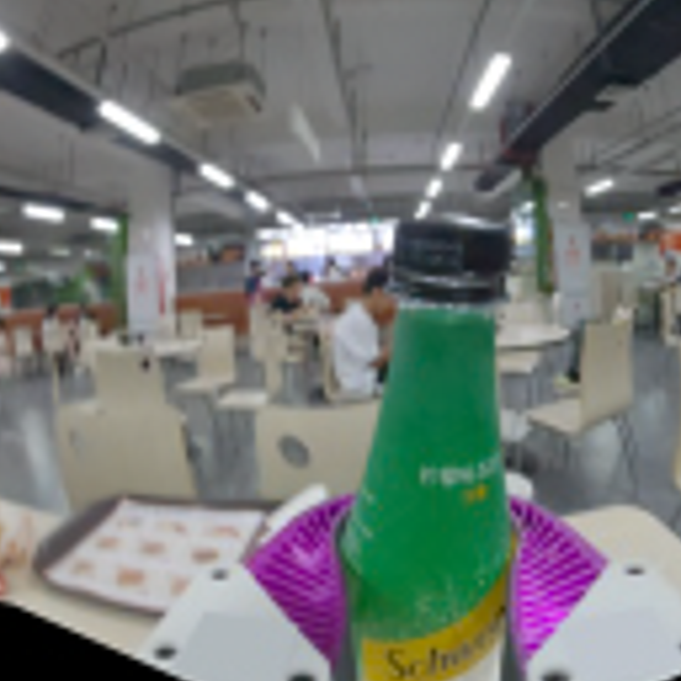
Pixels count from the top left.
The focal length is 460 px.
[INFO] farther from viewpoint pixel x=646, y=289 vs pixel x=103, y=71: Pixel x=646, y=289
[INFO] point-to-point distance pixel x=252, y=534–pixel x=284, y=82: 5.28 m
[INFO] depth diff pixel x=103, y=188 - pixel x=380, y=66: 2.41 m
[INFO] extra camera distance pixel x=284, y=82 compared to pixel x=77, y=518: 4.16 m
